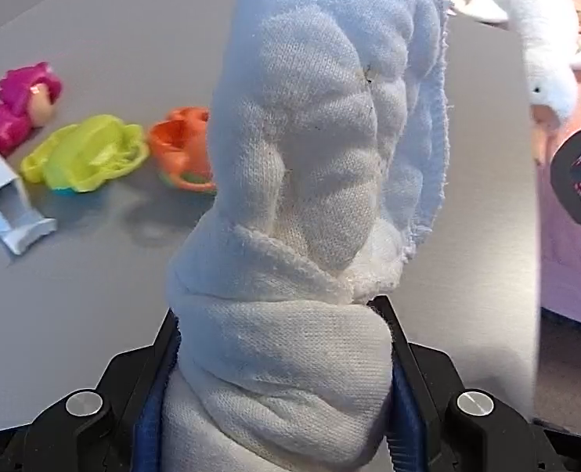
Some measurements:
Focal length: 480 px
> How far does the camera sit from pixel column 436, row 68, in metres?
It's 0.100m away.
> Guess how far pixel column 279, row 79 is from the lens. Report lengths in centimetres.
It's roughly 7.3cm from the lens.
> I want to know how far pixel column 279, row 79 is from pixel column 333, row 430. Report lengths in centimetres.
Looks like 5.9cm.
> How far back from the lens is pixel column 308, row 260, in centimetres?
8.3cm, roughly.
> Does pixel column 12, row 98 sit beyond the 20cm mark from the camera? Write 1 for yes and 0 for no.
1
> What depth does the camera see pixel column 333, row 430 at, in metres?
Roughly 0.078m from the viewpoint.
